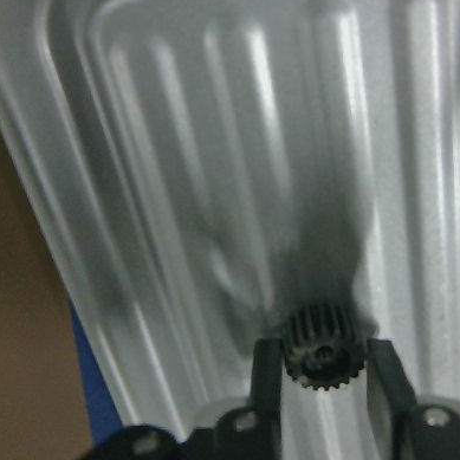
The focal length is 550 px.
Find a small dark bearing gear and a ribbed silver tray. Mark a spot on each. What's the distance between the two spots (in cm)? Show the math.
Small dark bearing gear: at (319, 339), depth ~ 14.0 cm
Ribbed silver tray: at (141, 130), depth ~ 12.6 cm
Offset across the image ~ 6.7 cm
Depth offset = 14.0 - 12.6 = 1.4 cm
Distance = sqrt(offset across the image**2 + depth offset**2) = sqrt(6.7**2 + 1.4**2) = 6.8 cm
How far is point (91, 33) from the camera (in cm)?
11.6
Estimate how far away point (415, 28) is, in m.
0.119
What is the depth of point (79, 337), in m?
0.153
